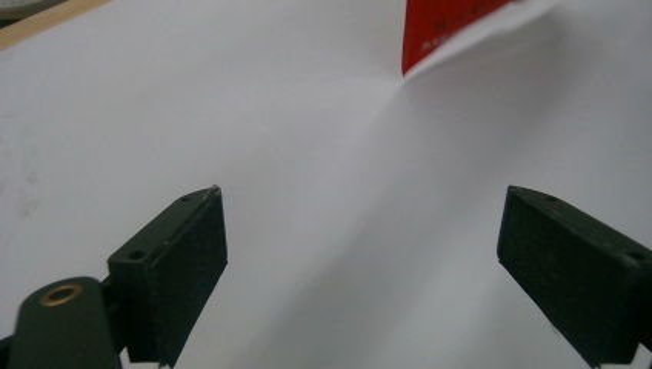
[request] Where along the depth axis is the point at (535,232), counting from the camera? (Unit: centimetres) A rough figure will do. Don't use digits.
[reply] Eight centimetres.
[request] Give me the depth of the point at (598,19). (Unit: centimetres) A rough figure will do. Don't use digits.
[reply] Twenty-four centimetres.
[request] Judging from the image, how far is the point at (142,149) from the point at (406,59)? (Unit: centimetres) A rough figure will do. Don't use digits.
[reply] Eighteen centimetres.
[request] Does the point at (529,275) fall at a range of less than 4 centimetres from the camera?
[reply] Nope.
[request] Distance of the point at (406,59) from the lens? (Unit: centimetres) A rough figure will do. Don't use digits.
[reply] Twenty-two centimetres.
